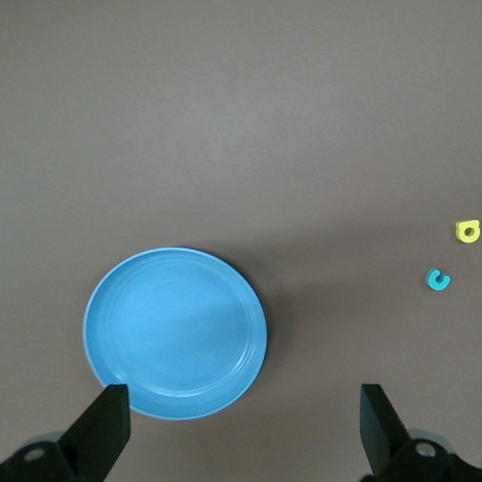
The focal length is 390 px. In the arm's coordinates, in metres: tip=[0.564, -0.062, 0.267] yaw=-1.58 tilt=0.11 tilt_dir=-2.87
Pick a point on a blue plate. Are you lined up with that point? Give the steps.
Blue plate: pixel (176, 330)
Spot straight below the gripper: (254, 252)
Error right in the image ≈ -0.090 m
Error up in the image ≈ -0.087 m
Image right, in the arm's axes = (cos(yaw), sin(yaw)) = (cos(-1.58), sin(-1.58)) = (-0.009, -1.000)
Image up, in the arm's axes = (-sin(yaw), cos(yaw)) = (1.000, -0.009)
Move = error right × image right + error up × image up = -0.090 × (-0.009, -1.000) + (-0.087) × (1.000, -0.009) = (-0.086, 0.091) m
Target = tip + move = (0.564, -0.062) + (-0.086, 0.091) = (0.478, 0.029) m
Length of the move = √((-0.086)² + 0.091²) = 0.125 m
Lined up (within 0.02 m)? 0.125 ≥ 0.02, so no
